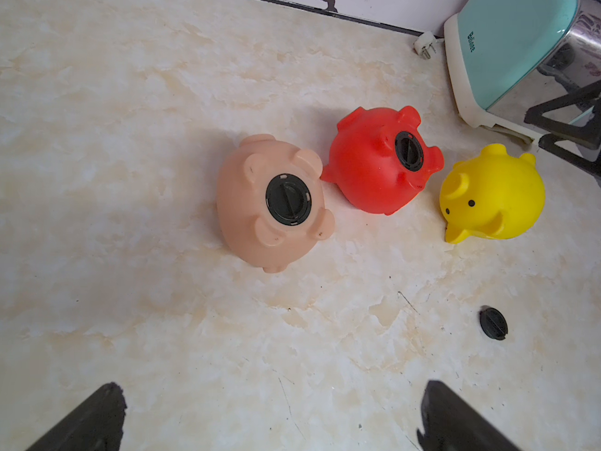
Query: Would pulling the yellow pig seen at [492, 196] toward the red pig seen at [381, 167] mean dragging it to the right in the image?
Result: no
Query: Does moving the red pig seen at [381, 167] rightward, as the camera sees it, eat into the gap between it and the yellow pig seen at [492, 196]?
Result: yes
